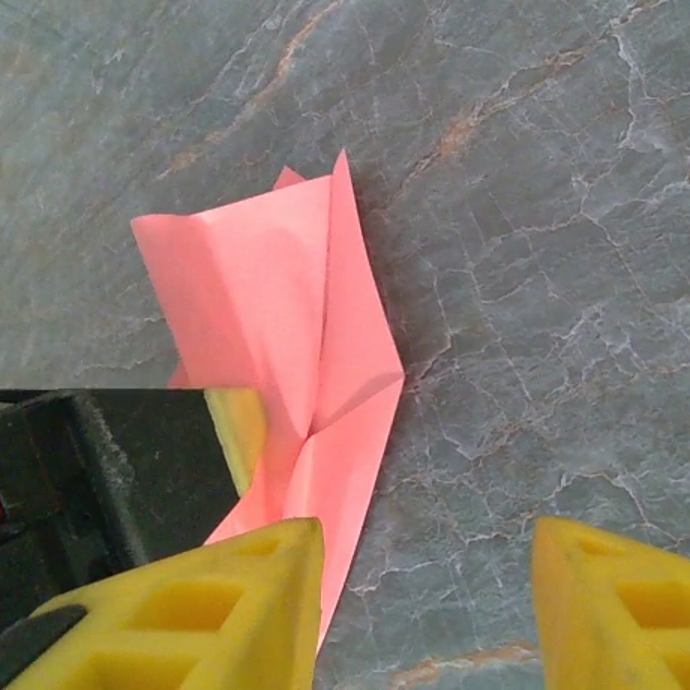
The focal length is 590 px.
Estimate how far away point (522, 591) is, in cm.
16.8
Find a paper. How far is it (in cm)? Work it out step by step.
Location: (263, 281)
Edges: (244, 201), (338, 595)
Apparent span = √((338 - 244)² + (595 - 201)²) = 405 px
Real span ≈ 15.3 cm
Distance = focal length · real span / apparent span = 590 · 15.3 / 405 = 22.3 cm
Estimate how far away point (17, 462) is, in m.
0.120
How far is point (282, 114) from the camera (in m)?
0.267
